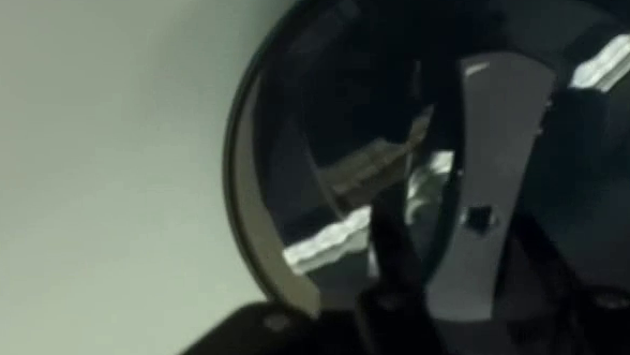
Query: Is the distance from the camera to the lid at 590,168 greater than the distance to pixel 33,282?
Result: no
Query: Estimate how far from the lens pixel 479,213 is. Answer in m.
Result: The depth is 0.158 m.
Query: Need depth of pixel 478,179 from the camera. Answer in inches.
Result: 6.1 in or so.
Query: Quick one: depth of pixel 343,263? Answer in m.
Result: Pixel 343,263 sits about 0.178 m away.
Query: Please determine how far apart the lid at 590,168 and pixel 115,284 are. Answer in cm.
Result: Estimated: 14.1 cm.
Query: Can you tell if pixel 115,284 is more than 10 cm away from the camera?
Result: yes
